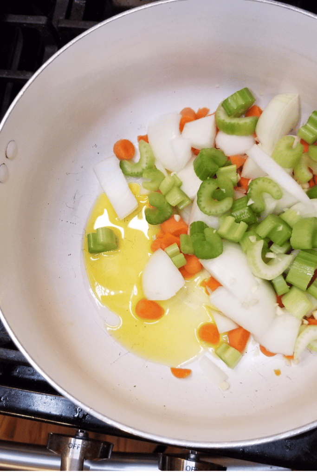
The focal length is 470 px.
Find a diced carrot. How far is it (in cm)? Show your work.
Position in the image: (149, 309)
Opposite edges: (135, 306), (164, 313)
Size in the image = sqrt((164 - 135)**2 + (313 - 306)**2) = 30 px
True size ~ 2.0 cm
Distance from the camera = focal length * true size / size in the image = 470 * 2.0 / 30 = 31.3 cm
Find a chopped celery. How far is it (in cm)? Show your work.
Position in the image: (235, 123)
Opposite edges: (215, 117), (255, 129)
Size in the image = sqrt((255 - 215)**2 + (129 - 117)**2) = 42 px
True size ~ 2.7 cm
Distance from the camera = focal length * true size / size in the image = 470 * 2.7 / 42 = 30.2 cm
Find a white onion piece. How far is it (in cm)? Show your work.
Position in the image: (277, 173)
Opposite edges: (250, 148), (308, 201)
Size in the image = sqrt((308 - 250)**2 + (201 - 148)**2) = 79 px
True size ~ 5.1 cm
Distance from the camera = focal length * true size / size in the image = 470 * 5.1 / 79 = 30.3 cm
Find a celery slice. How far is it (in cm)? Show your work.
Position in the image: (268, 267)
Opposite edges: (246, 254), (285, 269)
Size in the image = sqrt((285 - 246)**2 + (269 - 254)**2) = 42 px
True size ~ 2.6 cm
Distance from the camera = focal length * true size / size in the image = 470 * 2.6 / 42 = 29.1 cm
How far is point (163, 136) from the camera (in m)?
0.33
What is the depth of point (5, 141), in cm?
28.5
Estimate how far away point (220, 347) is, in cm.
30.8
